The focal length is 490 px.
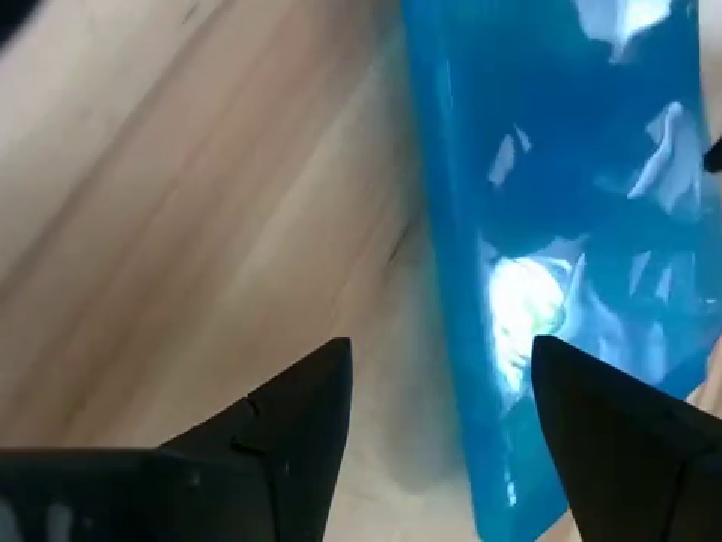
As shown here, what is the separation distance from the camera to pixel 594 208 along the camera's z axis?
178mm

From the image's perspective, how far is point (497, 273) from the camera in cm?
15.1

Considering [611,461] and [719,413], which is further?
[719,413]

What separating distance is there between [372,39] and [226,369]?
9.0 cm

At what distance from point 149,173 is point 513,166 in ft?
0.346

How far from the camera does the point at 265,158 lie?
0.114m

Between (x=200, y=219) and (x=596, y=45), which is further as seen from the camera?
(x=596, y=45)

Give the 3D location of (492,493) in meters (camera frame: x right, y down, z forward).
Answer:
(0.043, 0.072, 0.153)

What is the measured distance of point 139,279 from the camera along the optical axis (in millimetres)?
102

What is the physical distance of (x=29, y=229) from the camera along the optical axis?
92mm

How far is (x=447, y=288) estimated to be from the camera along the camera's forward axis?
0.467 ft

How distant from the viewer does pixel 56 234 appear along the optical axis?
0.094 metres

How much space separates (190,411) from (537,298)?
0.372ft

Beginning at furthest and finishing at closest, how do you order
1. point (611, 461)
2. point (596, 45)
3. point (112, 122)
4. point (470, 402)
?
1. point (596, 45)
2. point (470, 402)
3. point (112, 122)
4. point (611, 461)

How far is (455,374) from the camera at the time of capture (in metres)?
0.149

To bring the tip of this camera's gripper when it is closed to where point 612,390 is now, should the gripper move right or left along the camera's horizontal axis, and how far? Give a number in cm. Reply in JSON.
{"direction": "right", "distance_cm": 2.0}

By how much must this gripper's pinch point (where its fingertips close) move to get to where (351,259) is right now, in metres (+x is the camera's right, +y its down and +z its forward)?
(-0.022, -0.023, 0.021)

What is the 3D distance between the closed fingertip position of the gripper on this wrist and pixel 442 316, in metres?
0.041

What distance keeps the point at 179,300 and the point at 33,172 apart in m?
0.034

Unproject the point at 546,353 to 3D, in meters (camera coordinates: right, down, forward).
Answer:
(0.037, 0.016, 0.094)

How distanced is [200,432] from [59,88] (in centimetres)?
6.9

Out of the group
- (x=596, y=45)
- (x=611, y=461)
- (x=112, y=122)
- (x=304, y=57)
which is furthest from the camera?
(x=596, y=45)

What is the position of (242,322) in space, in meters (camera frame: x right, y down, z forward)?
(-0.027, 0.012, 0.114)

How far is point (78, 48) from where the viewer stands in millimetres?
94

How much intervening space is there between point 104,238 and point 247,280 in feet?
0.097

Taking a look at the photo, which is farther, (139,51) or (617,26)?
(617,26)

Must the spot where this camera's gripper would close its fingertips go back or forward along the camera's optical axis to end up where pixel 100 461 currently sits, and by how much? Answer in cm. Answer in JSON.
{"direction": "back", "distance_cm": 7.1}
